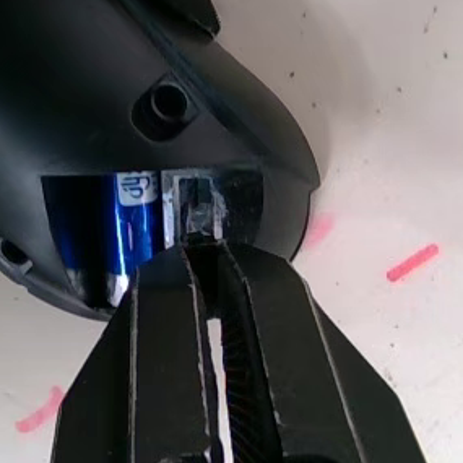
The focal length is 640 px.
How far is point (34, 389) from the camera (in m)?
0.176
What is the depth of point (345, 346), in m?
0.071
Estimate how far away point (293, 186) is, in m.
0.116
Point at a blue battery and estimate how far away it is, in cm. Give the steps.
Location: (130, 236)
Opposite edges: (106, 239), (161, 239)
Apparent size = 161 − 106 = 55 px
Physical size ≈ 1.1 cm
Depth = focal length × physical size / apparent size = 640 × 1.1 / 55 = 12.8 cm
